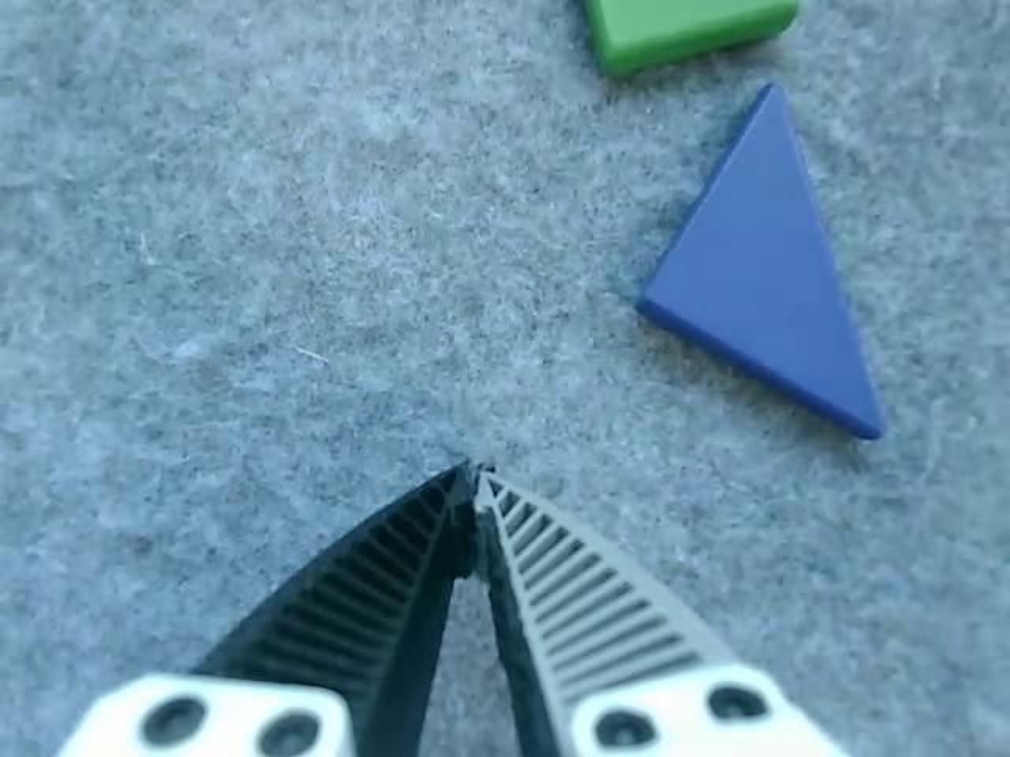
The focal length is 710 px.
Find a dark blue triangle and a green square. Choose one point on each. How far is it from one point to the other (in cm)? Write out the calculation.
Dark blue triangle: pixel (745, 283), depth ≈ 12.1 cm
Green square: pixel (636, 32), depth ≈ 12.5 cm
Difference across the image ≈ 4.8 cm
Depth difference = 12.5 - 12.1 = 0.4 cm
Distance = sqrt(difference across the image^2 + depth difference^2) = sqrt(4.8^2 + 0.4^2) = 4.8 cm
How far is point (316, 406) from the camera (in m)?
0.133
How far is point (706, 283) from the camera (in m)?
0.122
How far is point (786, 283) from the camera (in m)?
0.121
